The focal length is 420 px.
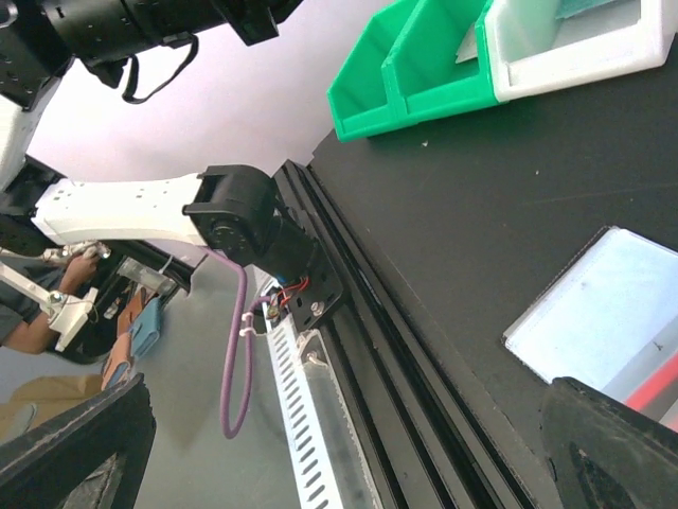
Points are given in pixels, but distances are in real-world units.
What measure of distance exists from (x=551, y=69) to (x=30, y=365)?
3582mm

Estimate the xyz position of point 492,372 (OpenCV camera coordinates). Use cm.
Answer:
(10.1, 7.5, 26.5)

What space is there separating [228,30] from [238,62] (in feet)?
0.15

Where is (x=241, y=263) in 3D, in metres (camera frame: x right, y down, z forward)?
(-0.097, 0.008, 0.432)

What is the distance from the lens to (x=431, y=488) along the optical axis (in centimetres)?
25.2

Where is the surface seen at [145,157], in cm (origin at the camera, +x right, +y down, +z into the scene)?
(-31.3, -16.3, 68.4)

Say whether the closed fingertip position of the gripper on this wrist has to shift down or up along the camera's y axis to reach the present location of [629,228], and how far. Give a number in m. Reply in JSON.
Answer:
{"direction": "up", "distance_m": 0.050}

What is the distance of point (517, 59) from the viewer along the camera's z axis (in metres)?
0.35

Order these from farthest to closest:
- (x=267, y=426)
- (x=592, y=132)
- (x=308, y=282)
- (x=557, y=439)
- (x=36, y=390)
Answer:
(x=36, y=390), (x=308, y=282), (x=267, y=426), (x=592, y=132), (x=557, y=439)

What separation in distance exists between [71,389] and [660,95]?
3330mm

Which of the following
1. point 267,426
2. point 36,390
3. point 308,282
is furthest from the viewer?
point 36,390

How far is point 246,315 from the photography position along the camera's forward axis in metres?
0.53

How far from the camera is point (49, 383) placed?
9.150ft

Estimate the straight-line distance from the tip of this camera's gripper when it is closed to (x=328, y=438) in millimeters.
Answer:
262

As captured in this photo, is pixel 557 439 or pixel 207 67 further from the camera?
pixel 207 67

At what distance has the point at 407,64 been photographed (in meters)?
0.44

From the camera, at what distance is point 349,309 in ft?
1.31

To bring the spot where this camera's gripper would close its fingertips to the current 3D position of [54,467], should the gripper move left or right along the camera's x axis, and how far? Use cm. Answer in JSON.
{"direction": "left", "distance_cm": 4.6}

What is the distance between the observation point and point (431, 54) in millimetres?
461

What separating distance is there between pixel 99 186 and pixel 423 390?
1.269 ft

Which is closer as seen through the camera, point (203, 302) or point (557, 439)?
point (557, 439)

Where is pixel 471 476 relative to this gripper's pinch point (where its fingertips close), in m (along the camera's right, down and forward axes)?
(0.078, 0.097, 0.148)

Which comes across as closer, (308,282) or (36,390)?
(308,282)

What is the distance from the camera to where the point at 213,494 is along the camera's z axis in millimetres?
403

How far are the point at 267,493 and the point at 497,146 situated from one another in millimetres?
363

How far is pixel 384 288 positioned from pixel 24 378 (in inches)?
136.34

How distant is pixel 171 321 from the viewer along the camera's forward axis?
2.440 ft
